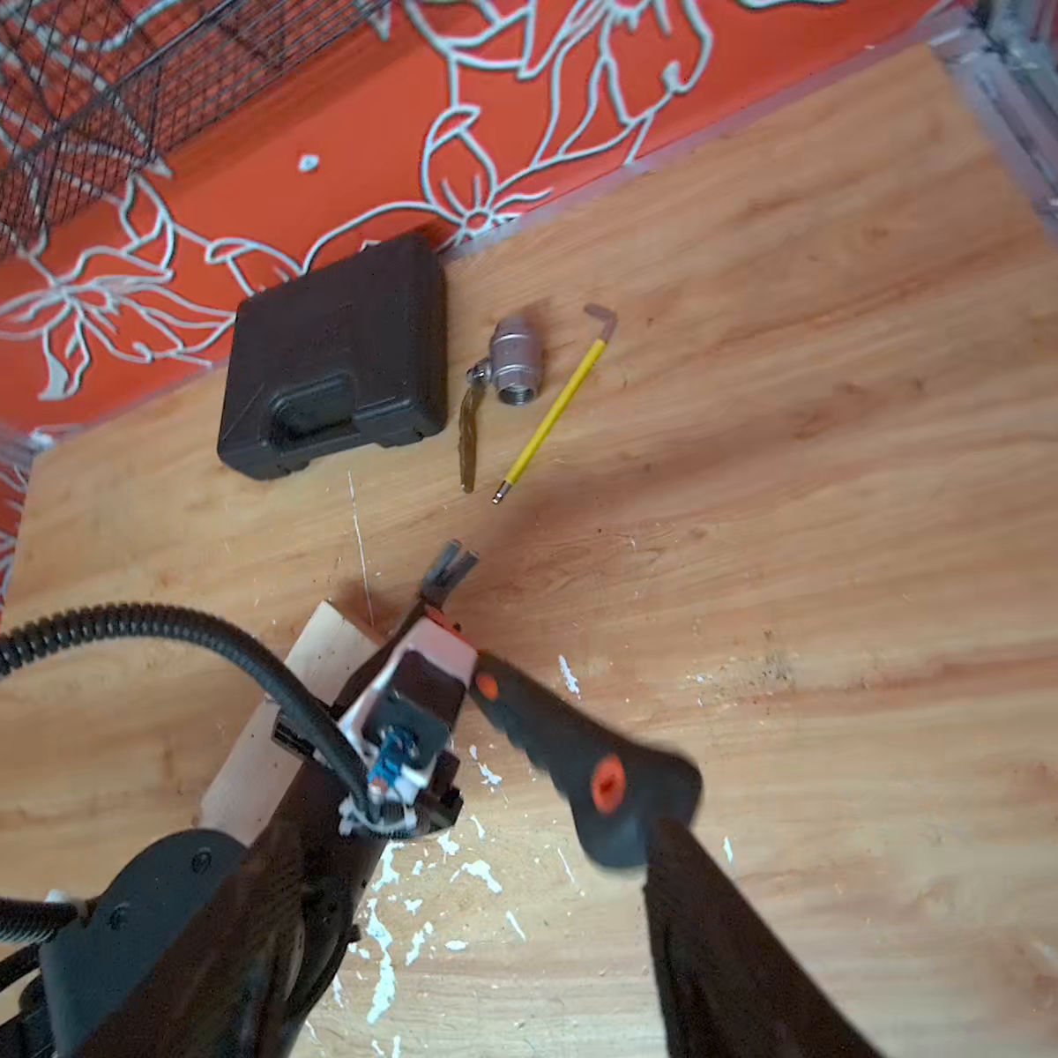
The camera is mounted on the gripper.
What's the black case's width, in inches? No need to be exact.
Approx. 9 inches
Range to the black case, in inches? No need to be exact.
Approx. 22 inches
